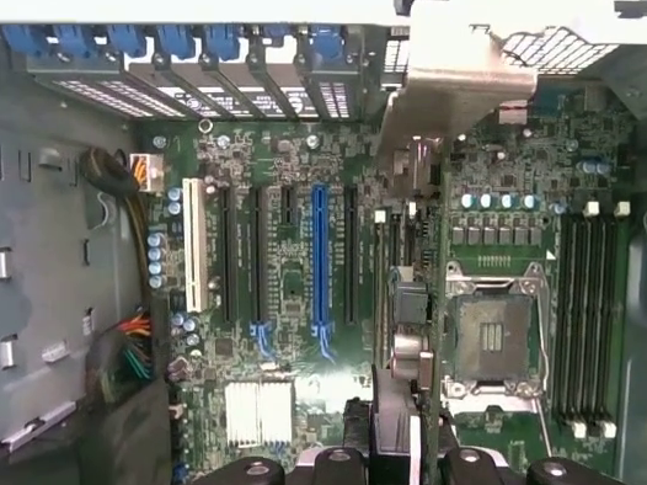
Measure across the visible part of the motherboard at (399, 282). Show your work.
Physical size ≈ 31.6 cm
Endpoints: (152, 288), (623, 278)
Size in the image = sqrt((623 - 152)^2 + (288 - 278)^2) = 471 px
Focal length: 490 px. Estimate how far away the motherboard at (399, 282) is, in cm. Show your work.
Depth = focal length * physical size / size in the image = 490 * 31.6 / 471 = 32.9 cm
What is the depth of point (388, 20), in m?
0.165
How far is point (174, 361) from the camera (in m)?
0.325
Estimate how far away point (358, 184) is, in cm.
31.8
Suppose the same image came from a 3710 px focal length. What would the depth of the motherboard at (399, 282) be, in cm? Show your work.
Depth = focal length * physical size / size in the image = 3710 * 31.6 / 471 = 248.9 cm
